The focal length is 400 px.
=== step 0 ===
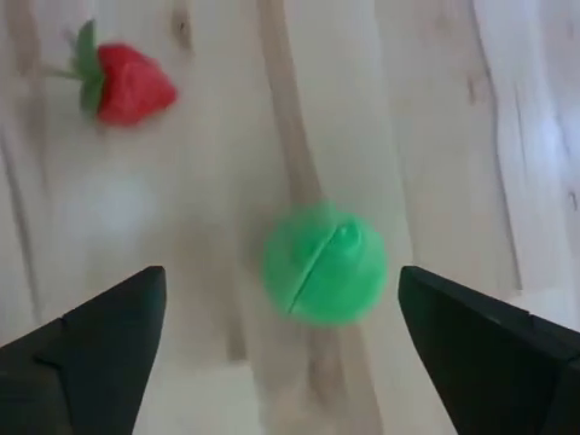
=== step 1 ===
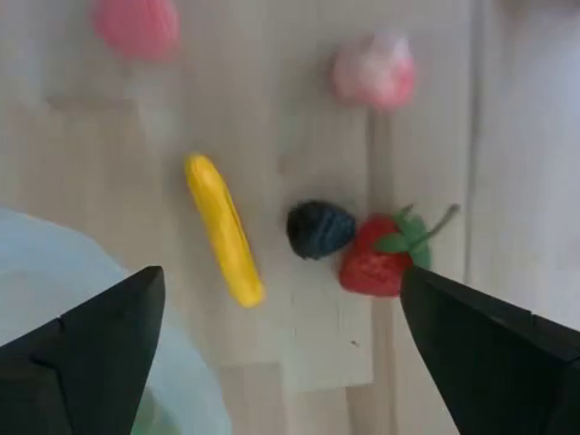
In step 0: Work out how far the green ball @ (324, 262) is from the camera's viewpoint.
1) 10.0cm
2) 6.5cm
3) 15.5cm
3
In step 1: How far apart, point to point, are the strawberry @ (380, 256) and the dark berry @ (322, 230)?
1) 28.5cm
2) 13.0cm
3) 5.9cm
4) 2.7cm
4
